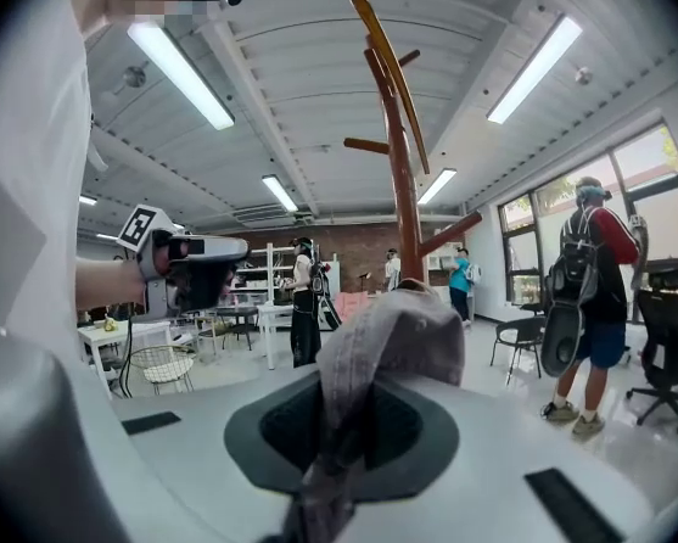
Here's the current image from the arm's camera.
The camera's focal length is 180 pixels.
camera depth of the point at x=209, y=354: 2.34 m.
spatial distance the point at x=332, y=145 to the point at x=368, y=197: 1.74 m.
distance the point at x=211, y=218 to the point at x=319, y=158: 3.31 m.
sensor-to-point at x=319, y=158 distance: 2.46 m.
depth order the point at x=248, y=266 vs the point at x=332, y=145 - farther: The point at x=248, y=266.
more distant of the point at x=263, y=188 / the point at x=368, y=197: The point at x=368, y=197.
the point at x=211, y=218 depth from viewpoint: 4.02 m.
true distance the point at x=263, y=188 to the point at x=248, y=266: 1.83 m.
